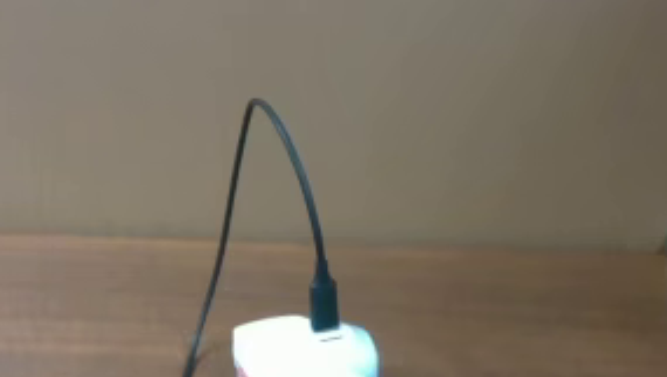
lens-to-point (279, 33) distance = 588 millimetres
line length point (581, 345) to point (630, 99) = 220 millimetres
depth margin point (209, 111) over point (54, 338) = 124 millimetres
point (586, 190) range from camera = 633 millimetres
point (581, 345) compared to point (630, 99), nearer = point (581, 345)
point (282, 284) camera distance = 565 millimetres
